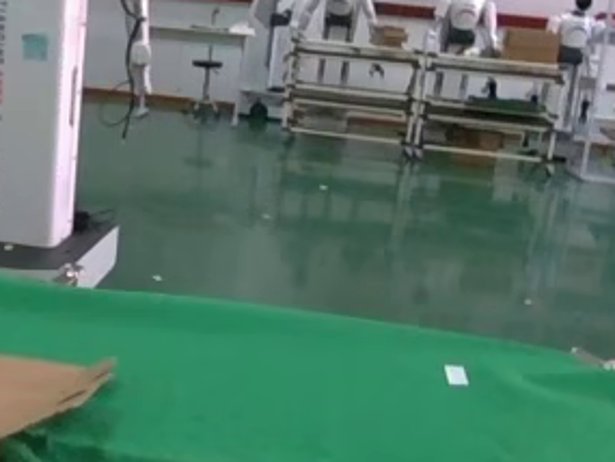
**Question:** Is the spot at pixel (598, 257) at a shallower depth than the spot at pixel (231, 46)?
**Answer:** Yes

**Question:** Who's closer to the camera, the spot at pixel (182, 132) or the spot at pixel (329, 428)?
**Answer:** The spot at pixel (329, 428)

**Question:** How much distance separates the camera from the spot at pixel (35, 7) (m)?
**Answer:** 2.37 m

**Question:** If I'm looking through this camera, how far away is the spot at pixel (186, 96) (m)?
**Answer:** 6.62 m

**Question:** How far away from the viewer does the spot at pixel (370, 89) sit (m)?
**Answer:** 6.28 m

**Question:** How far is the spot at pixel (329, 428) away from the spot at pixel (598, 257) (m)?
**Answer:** 3.90 m

